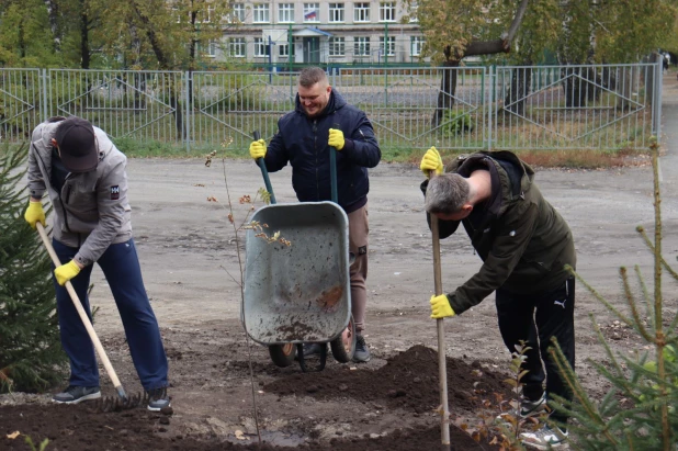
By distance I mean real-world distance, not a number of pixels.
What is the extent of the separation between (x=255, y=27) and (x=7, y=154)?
191 feet

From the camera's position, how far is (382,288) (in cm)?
908

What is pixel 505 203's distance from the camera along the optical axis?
4.39m

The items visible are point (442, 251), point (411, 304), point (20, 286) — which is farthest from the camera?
point (442, 251)

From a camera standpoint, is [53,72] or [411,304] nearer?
[411,304]

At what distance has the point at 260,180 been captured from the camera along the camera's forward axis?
16.7m

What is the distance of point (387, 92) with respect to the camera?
20.0 meters

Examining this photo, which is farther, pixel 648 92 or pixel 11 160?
pixel 648 92

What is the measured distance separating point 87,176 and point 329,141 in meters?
1.57

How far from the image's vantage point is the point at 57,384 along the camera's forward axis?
5.85m

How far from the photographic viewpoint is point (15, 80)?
20625 millimetres

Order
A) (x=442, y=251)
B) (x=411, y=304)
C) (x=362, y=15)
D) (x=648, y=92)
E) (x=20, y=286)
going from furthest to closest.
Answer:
(x=362, y=15) → (x=648, y=92) → (x=442, y=251) → (x=411, y=304) → (x=20, y=286)

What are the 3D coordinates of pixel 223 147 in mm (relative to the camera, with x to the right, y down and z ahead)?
(-579, -389, 4727)

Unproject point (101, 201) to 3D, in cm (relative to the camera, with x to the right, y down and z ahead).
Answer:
(-127, -13, 506)

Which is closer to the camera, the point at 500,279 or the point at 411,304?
the point at 500,279

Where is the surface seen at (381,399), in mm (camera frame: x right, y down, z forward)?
(249, 1027, 5566)

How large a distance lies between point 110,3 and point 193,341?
729 inches

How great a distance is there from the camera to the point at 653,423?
2936mm

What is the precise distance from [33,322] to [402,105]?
1522cm

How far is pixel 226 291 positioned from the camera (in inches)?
355

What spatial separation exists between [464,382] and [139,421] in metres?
1.99

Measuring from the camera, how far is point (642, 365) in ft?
10.1

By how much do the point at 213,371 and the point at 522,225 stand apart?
2.65 m
